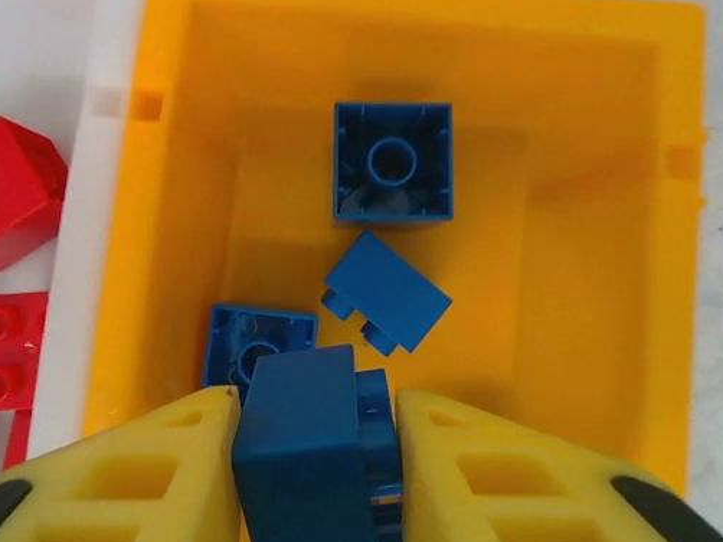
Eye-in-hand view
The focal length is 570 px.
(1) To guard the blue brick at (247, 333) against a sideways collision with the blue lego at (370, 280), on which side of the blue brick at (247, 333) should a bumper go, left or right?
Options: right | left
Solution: right
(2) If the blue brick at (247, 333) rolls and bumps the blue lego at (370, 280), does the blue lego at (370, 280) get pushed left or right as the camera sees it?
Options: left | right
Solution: right
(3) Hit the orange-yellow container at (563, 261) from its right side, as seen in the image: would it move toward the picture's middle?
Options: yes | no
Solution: yes
